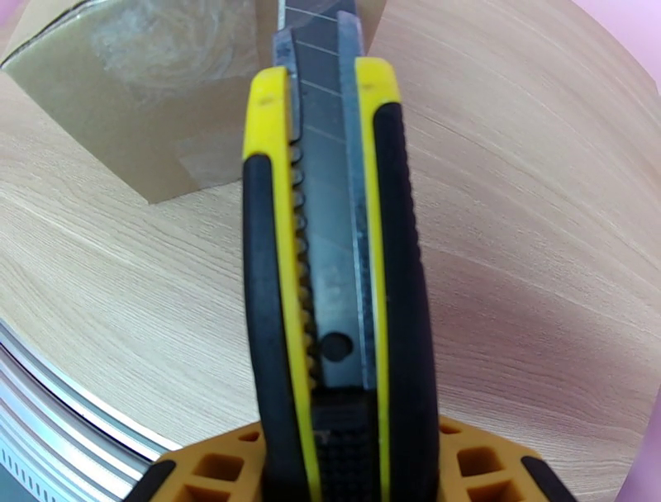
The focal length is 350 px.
Input: What distance separates point [314, 161] from the camera (centimeters)?
Output: 6 cm
Input: Estimate how far from the lens point [606, 355] is. (in centimeters)
Output: 25 cm
Input: What depth does the camera see point [89, 433] at (centimeters)?
Output: 18 cm
Input: Is the utility knife at [330, 248] nearer than 3 cm to the camera or not? Return a boolean.
Output: false
Input: what is distance of point [540, 404] to the camera
(in centimeters)
Output: 23 cm
Input: What's the z-distance of point [483, 132] from the camera (centimeters)?
Output: 25 cm
Input: Is point [339, 353] out past 3 cm from the camera? Return a boolean.
Output: true
Input: What's the distance between point [339, 353] and the utility knife at [330, 248] (centimeters)?
Output: 2 cm
